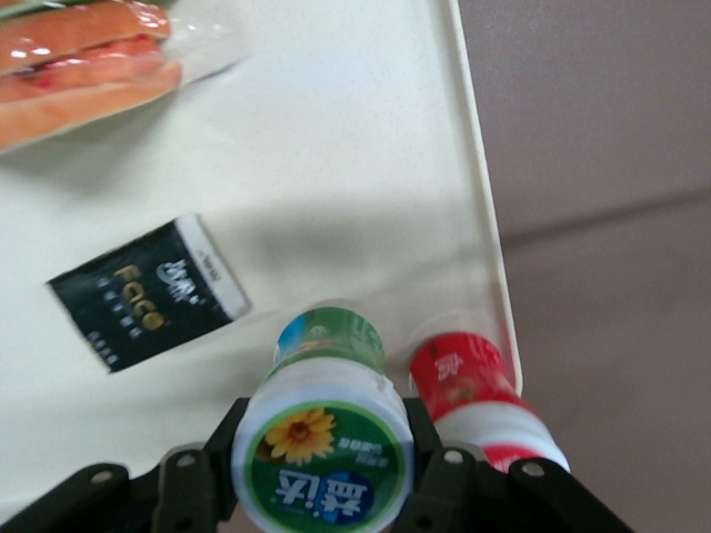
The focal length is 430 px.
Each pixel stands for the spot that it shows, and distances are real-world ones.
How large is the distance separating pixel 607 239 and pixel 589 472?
142 millimetres

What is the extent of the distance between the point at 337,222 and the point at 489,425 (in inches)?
4.46

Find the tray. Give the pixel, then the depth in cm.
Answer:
(367, 168), 20.1 cm

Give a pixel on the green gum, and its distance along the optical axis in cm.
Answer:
(324, 449), 12.2 cm

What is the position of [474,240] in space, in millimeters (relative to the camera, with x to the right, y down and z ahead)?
(56, -13, 209)

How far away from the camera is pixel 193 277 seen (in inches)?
7.61

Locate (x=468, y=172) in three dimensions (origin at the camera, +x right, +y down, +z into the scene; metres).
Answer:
(0.050, -0.044, 0.200)

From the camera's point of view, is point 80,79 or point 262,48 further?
point 262,48

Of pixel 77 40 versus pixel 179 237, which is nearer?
pixel 77 40

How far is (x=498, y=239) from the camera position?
209 mm

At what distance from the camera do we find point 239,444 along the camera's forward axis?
0.393 feet

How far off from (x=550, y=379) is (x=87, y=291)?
23.9 cm

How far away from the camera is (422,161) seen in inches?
7.85

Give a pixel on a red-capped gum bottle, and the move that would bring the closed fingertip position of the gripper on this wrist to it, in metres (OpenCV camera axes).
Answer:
[472,394], offset (0.054, -0.002, 0.015)

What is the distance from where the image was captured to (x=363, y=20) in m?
0.183

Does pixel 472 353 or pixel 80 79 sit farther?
pixel 472 353

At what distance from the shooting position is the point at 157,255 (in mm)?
191

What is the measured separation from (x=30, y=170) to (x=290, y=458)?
0.641ft

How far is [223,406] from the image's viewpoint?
245mm

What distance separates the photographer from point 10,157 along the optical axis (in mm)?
207
